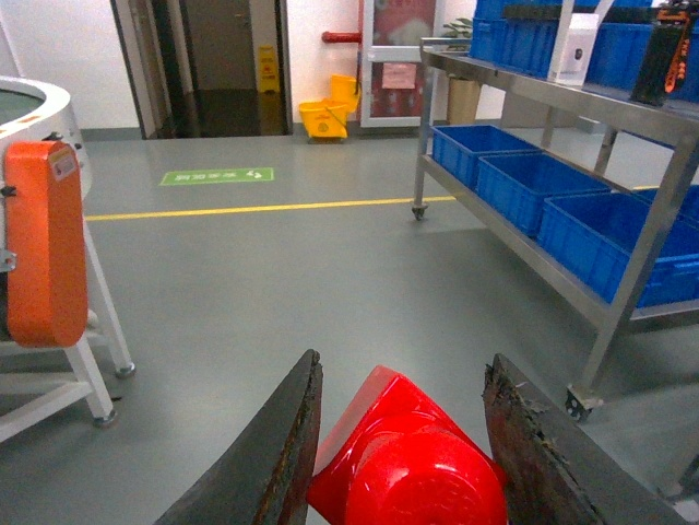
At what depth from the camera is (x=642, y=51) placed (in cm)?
124.2

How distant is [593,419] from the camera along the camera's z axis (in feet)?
4.516

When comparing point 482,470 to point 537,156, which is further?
point 537,156

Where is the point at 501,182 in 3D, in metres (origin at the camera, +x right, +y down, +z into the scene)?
(0.566, -0.350, 1.689)

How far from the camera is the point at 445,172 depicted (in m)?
2.147

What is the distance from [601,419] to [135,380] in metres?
1.527

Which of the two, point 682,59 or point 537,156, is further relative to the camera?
point 537,156

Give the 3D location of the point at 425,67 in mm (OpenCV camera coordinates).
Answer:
(357, -1049, 2225)

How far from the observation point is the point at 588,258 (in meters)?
1.287

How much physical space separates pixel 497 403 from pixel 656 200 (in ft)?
3.756

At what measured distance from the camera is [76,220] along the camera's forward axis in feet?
3.313

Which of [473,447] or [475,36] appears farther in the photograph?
[475,36]

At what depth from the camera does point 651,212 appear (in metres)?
1.008

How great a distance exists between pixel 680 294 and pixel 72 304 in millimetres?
1569

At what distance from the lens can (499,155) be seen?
1.904 metres

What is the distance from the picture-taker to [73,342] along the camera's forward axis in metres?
1.003

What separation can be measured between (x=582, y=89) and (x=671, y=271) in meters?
0.579

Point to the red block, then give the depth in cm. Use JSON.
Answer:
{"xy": [410, 465], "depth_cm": 7.0}
